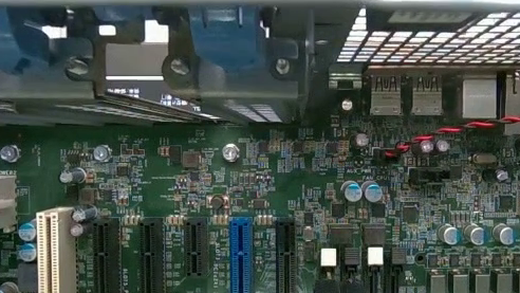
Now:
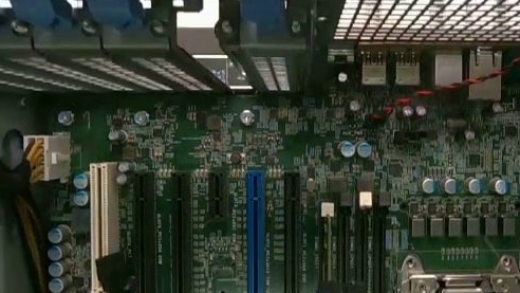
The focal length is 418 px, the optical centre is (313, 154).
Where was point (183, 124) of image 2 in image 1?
[153, 160]
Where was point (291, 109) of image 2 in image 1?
[284, 142]
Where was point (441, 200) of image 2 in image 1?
[465, 251]
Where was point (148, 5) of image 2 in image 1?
[61, 35]
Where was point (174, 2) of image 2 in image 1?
[102, 30]
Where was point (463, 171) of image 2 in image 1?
[492, 216]
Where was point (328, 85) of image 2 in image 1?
[329, 113]
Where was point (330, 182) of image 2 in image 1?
[331, 230]
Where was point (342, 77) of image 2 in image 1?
[347, 105]
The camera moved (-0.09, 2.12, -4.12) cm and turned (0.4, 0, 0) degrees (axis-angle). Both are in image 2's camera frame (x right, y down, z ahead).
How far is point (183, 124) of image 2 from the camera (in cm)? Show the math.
Match in image 1: (153, 160)
Lens distortion: small
Corrected for the turn = (153, 160) rotated by (-0.4, 0, 0) degrees = (153, 163)
Disparity in y = 163 - 124 = 39 px
Pixels from centre = 163 - 154 = 9 px
Depth = (focal length · move down - pixels from centre · move ahead) / disparity = (418 · 2.12 - 9 · (-4.12)) / 39 = (886.16 - (-37.08)) / 39 = 923.24 / 39 = 23.7 cm
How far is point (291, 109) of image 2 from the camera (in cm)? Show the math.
Match in image 1: (284, 142)
Lens distortion: small
Corrected for the turn = (284, 142) rotated by (-0.4, 0, 0) degrees = (284, 145)
Disparity in y = 145 - 109 = 36 px
Pixels from centre = 145 - 154 = -9 px
Depth = (focal length · move down - pixels from centre · move ahead) / disparity = (418 · 2.12 - (-9) · (-4.12)) / 36 = (886.16 - 37.08) / 36 = 849.08 / 36 = 23.6 cm
